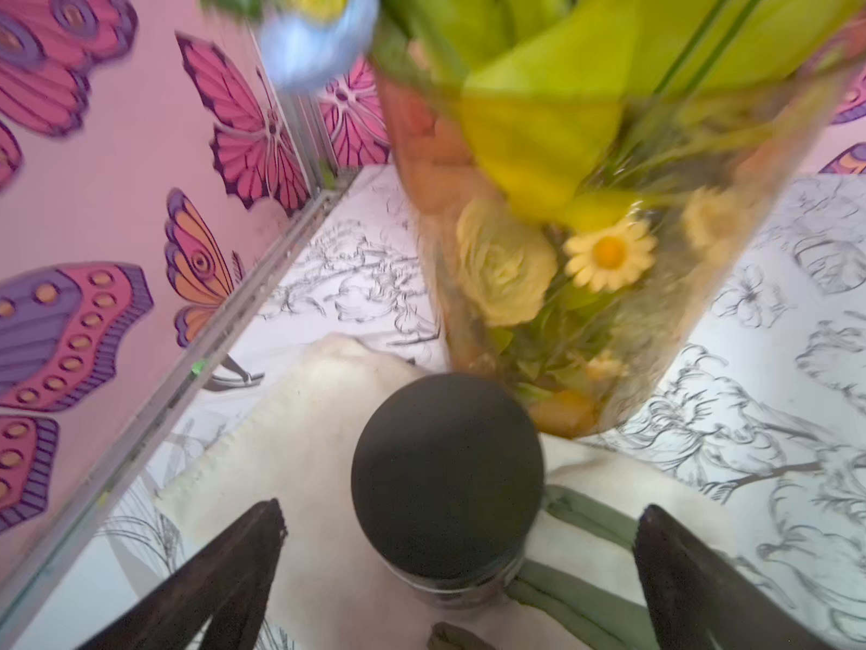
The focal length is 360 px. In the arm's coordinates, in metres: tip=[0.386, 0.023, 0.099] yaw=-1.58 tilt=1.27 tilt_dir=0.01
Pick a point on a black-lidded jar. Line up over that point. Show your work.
Black-lidded jar: at (447, 478)
Where the gripper would land: (467, 555)
Offset right in the picture ≈ -0.006 m
Offset up in the picture ≈ 0.022 m
Picture right, in the arm's axes = (cos(yaw), sin(yaw)) = (cos(-1.58), sin(-1.58)) = (-0.009, -1.000)
Picture up, in the arm's axes = (-sin(yaw), cos(yaw)) = (1.000, -0.009)
Move = offset right × picture right + offset up × picture up = -0.006 × (-0.009, -1.000) + 0.022 × (1.000, -0.009) = (0.022, 0.006) m
Goal = tip + move = (0.386, 0.023) + (0.022, 0.006) = (0.408, 0.029) m
Distance to move = √(0.022² + 0.006²) = 0.023 m
Lined up to begin with (within 0.02 m)? 0.023 ≥ 0.02, so no
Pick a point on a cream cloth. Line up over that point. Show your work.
Cream cloth: at (294, 450)
Where the gripper would land: (467, 555)
Offset right in the picture ≈ -0.101 m
Offset up in the picture ≈ 0.067 m
Picture right, in the arm's axes = (cos(yaw), sin(yaw)) = (cos(-1.58), sin(-1.58)) = (-0.009, -1.000)
Picture up, in the arm's axes = (-sin(yaw), cos(yaw)) = (1.000, -0.009)
Move = offset right × picture right + offset up × picture up = -0.101 × (-0.009, -1.000) + 0.067 × (1.000, -0.009) = (0.068, 0.100) m
Goal = tip + move = (0.386, 0.023) + (0.068, 0.100) = (0.454, 0.123) m
Distance to move = √(0.068² + 0.100²) = 0.121 m
Lined up to begin with (within 0.02 m)? 0.121 ≥ 0.02, so no
